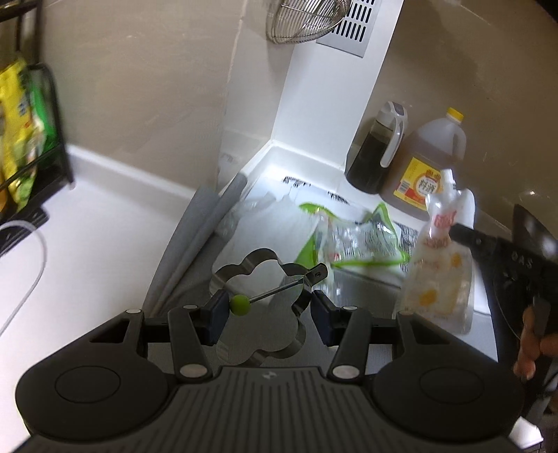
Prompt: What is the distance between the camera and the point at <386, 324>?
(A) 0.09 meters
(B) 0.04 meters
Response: A

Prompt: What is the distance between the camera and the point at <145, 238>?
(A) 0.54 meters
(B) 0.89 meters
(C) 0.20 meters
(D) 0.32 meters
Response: D

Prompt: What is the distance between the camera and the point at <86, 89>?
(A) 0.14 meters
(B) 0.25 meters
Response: B

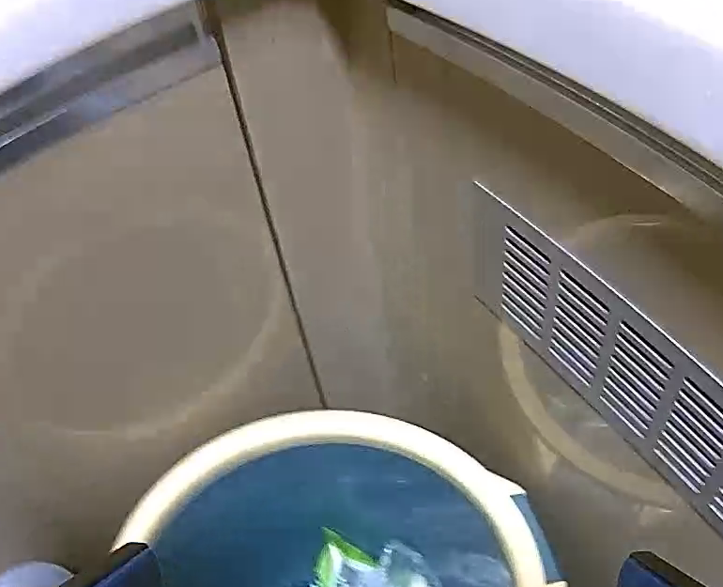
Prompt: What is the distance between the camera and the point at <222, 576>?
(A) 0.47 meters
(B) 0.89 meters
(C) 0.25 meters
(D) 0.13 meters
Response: A

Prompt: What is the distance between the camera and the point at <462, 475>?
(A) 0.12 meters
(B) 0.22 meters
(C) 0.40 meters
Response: C

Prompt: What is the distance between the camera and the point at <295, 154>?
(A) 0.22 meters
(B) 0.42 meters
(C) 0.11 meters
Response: B

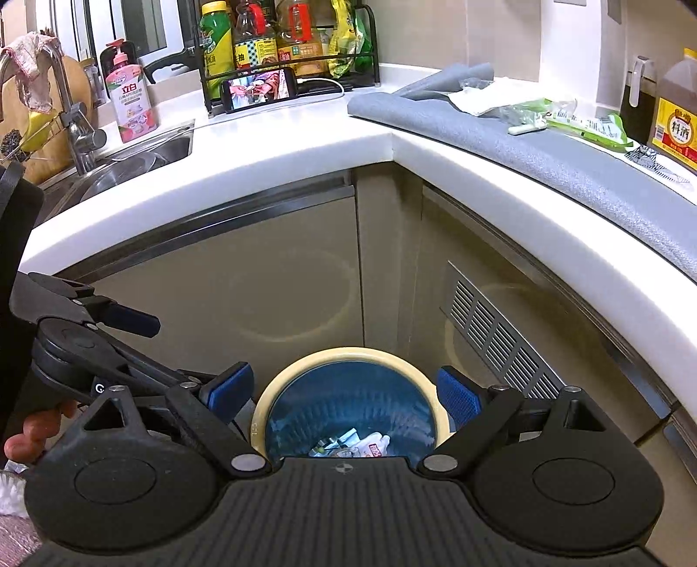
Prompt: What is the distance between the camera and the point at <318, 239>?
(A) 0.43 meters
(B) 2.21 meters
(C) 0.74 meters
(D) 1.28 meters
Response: A

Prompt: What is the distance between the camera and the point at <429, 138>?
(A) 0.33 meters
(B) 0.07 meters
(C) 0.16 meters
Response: A

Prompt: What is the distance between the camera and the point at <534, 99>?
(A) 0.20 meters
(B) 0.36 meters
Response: B

